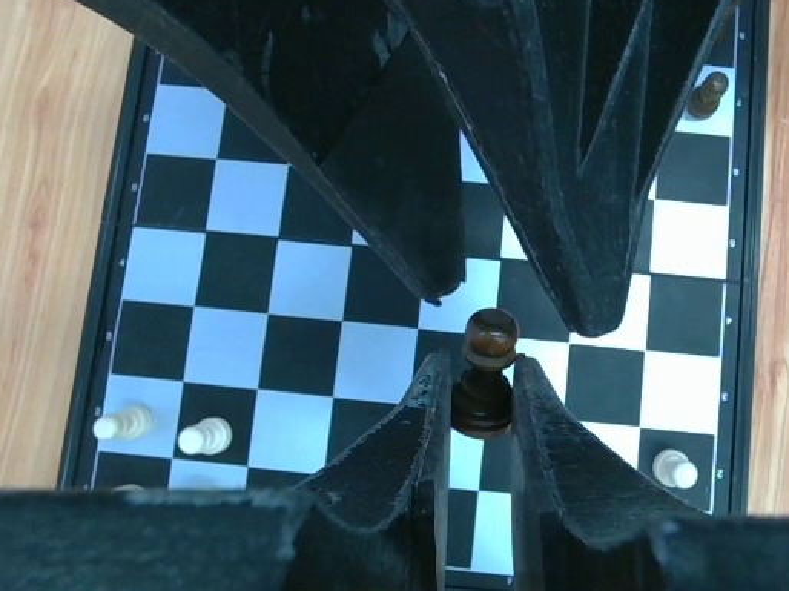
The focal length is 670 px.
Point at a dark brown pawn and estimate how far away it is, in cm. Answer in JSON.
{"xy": [481, 393], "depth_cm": 13.9}
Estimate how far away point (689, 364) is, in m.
0.310
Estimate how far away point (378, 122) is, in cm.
13.4
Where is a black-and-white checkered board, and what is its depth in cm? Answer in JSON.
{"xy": [269, 332], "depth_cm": 31.1}
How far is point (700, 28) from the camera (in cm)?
11.5
